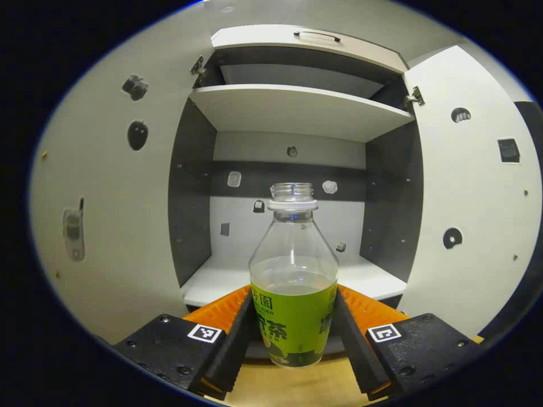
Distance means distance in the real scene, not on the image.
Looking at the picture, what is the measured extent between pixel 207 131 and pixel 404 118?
1.597 feet

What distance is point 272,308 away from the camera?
3.69 inches

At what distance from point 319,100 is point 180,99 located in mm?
260

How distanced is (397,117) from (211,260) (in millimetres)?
636

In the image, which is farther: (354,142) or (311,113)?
(354,142)

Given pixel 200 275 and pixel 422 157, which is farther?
pixel 200 275

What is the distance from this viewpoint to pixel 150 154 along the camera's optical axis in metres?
0.187

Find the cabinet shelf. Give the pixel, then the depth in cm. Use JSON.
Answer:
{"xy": [363, 277], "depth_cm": 36.3}

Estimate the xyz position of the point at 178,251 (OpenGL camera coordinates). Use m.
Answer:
(-0.182, -0.102, -0.306)

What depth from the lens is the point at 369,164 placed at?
1.659ft

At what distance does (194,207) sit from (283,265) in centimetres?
35.8

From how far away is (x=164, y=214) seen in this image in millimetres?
238

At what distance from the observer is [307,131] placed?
494mm

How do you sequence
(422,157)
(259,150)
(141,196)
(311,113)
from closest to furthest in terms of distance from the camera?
(141,196)
(422,157)
(311,113)
(259,150)

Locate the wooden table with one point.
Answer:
(296, 388)

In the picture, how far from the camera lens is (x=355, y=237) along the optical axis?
1.760 feet

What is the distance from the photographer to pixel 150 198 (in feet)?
0.658

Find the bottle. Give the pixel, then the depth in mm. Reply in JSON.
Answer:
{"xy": [293, 282], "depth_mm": 93}

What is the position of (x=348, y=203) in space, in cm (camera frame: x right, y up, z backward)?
(24.1, 0.2, -52.9)

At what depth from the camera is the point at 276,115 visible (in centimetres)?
38.9
